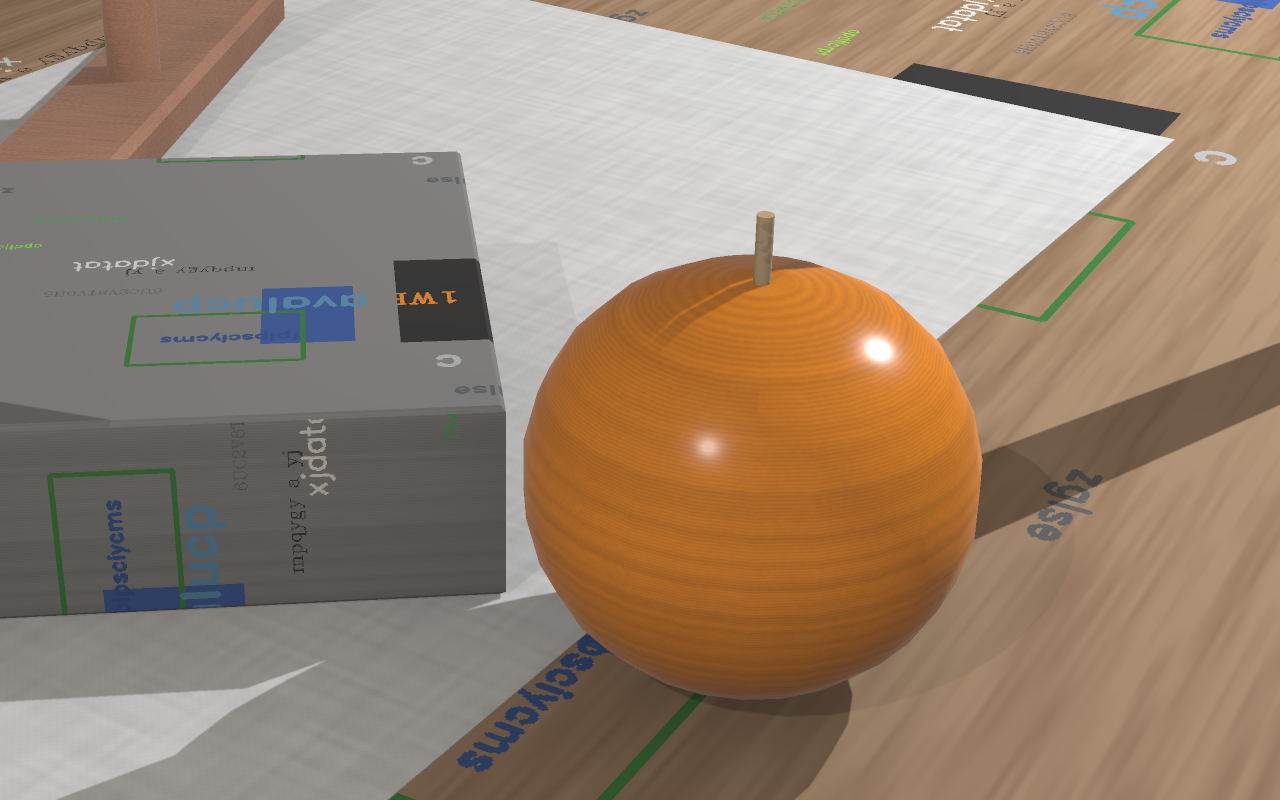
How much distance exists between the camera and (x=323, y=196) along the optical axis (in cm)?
40.4

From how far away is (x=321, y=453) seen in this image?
0.331m

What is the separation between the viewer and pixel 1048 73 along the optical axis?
0.584m

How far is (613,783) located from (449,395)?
0.218 feet

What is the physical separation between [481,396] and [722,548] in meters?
0.060

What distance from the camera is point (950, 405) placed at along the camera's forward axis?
11.99 inches

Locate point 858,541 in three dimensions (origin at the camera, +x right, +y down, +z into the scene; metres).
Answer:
(0.029, 0.019, 0.292)

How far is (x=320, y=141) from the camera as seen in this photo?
1.718 feet

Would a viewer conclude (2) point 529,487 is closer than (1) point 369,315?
Yes

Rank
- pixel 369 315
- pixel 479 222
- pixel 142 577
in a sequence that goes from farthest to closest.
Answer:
pixel 479 222, pixel 369 315, pixel 142 577

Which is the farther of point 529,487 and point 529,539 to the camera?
point 529,539

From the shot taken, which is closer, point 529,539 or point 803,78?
point 529,539

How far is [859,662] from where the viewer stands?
30.6 cm

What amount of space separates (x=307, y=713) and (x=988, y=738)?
0.098 meters

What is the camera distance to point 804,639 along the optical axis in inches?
11.68

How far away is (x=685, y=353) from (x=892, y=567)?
0.131ft

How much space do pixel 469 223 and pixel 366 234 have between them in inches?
0.74

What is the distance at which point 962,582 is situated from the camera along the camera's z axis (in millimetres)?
355

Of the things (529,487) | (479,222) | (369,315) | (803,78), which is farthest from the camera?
(803,78)

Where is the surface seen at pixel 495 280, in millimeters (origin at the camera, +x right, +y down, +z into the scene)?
(-30, -25, 455)

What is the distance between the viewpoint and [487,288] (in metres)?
0.451

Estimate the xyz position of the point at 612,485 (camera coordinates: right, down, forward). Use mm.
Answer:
(-4, 11, 295)

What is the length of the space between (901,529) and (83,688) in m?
0.122
